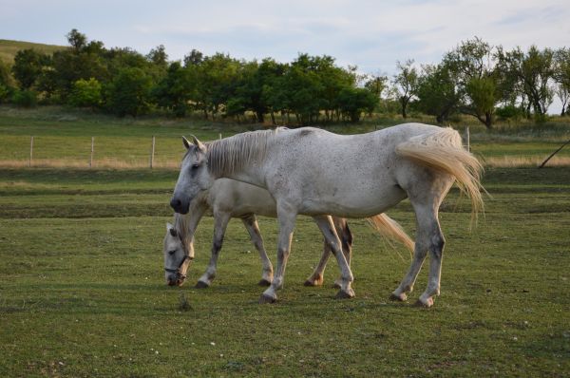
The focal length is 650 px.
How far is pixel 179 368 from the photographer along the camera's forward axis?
5988 millimetres

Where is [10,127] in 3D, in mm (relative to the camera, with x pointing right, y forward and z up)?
(-26159, 61969, 5848)

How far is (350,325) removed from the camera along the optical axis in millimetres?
7441

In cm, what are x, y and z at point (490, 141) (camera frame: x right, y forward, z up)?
(1491, 4706, 348)

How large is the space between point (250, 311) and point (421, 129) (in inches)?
126

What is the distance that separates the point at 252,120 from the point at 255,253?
5449 cm

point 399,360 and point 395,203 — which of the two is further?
point 395,203

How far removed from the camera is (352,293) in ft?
29.8

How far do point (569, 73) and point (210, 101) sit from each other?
3740cm

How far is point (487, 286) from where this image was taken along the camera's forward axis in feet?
31.2

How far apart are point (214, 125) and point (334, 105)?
1248cm

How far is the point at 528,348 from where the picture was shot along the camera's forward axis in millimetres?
6340

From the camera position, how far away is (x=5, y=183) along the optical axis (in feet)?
93.2

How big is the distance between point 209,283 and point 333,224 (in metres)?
2.19

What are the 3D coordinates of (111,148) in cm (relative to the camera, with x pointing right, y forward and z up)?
(-1285, 4812, 299)

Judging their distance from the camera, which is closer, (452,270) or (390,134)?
(390,134)

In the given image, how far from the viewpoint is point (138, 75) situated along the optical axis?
7688 centimetres

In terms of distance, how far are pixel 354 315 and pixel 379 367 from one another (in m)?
2.00

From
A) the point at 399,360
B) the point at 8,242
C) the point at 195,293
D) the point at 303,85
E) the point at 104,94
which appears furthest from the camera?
the point at 104,94

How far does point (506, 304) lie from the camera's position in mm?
8273

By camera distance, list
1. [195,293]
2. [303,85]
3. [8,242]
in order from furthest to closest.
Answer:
[303,85]
[8,242]
[195,293]

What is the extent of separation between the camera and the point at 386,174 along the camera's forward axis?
8.28m
